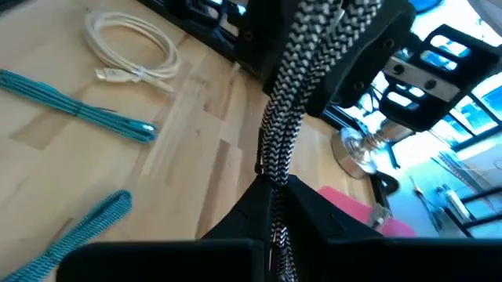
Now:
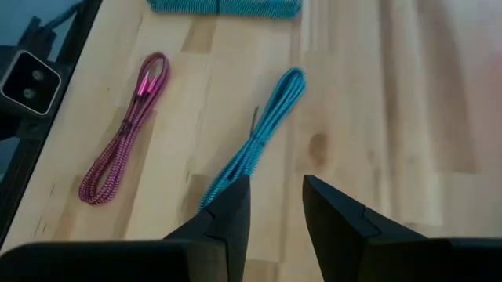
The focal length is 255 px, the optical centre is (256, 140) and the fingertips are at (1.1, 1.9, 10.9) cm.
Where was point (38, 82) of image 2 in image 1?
out of view
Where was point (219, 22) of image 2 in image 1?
[72, 122]
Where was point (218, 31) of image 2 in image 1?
[66, 131]
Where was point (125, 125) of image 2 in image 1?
out of view
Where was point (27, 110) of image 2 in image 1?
out of view
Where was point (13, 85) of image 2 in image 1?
out of view
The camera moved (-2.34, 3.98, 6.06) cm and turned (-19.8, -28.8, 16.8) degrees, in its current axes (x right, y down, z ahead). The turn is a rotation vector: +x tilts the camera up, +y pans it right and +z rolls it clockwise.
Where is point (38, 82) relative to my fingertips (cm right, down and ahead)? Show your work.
In image 1: out of view, so can't triangulate
Depth by eye ≈ 21.7 cm
Right of the camera ≈ -18.8 cm
Down from the camera ≈ -5.0 cm
Offset = (right, down, depth) − fingertips = (-18.8, -5.0, 21.7) − (1.1, 1.9, 10.9) = (-19.9, -6.9, 10.8) cm
If I closed now, would that point be between the fingertips? no
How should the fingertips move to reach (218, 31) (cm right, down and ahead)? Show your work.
In image 1: (66, 131)
Lens distortion: small
Corrected for the turn = (66, 131) rotated by (19.8, 28.8, -16.8) degrees = (209, 80)
Disparity in y = 80 − 31 = 49 px
Pixels from centre = 80 − 140 = -60 px
Depth = (focal length × move down − pixels from centre × move ahead) ÷ disparity = (255 × 3.98 − (-60) × 6.06) ÷ 49 = (1014.9 − (-363.6)) ÷ 49 = 1378.5 ÷ 49 = 28.1 cm
Right of the camera = (x − centre x) × depth ÷ focal length = (218 − 256) × 28.1 ÷ 255 = -4.2 cm
Down from the camera = (y − centre y) × depth ÷ focal length = (31 − 140) × 28.1 ÷ 255 = -12.0 cm
Offset = (right, down, depth) − fingertips = (-4.2, -12.0, 28.1) − (1.1, 1.9, 10.9) = (-5.3, -13.9, 17.2) cm
If I closed now, would that point be between the fingertips? no
